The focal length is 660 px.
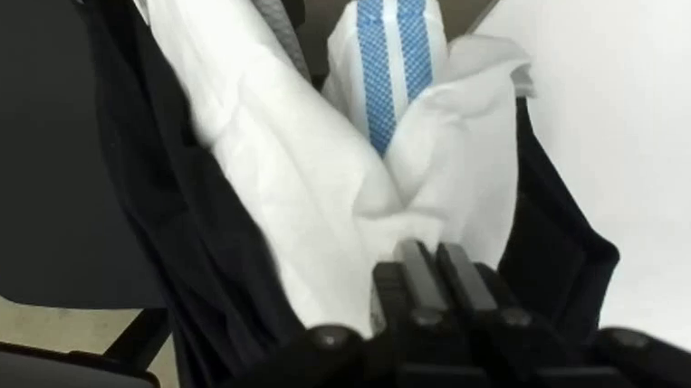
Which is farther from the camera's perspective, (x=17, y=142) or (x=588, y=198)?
(x=17, y=142)

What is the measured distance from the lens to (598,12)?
1.846ft

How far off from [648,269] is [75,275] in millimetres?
701

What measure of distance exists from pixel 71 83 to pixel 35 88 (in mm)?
48

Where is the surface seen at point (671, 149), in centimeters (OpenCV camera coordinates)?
(27.6, -3.7, 58.6)

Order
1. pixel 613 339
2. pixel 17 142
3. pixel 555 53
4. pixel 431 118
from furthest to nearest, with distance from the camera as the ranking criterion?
pixel 17 142, pixel 555 53, pixel 431 118, pixel 613 339

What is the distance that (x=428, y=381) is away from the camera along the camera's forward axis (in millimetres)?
102

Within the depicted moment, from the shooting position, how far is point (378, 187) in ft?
0.61

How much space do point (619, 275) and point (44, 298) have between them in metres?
0.73

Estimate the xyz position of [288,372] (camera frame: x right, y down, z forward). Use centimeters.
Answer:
(-1.0, 3.0, 10.9)

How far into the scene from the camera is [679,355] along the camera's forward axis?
121 mm

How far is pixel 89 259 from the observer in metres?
0.88

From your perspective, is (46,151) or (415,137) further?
(46,151)

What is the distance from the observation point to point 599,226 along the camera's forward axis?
0.60 m

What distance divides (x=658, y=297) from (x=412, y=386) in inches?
23.16

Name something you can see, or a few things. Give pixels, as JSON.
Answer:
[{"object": "towel", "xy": [305, 178]}]

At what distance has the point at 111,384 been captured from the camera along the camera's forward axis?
0.73 metres

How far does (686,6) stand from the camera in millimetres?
560
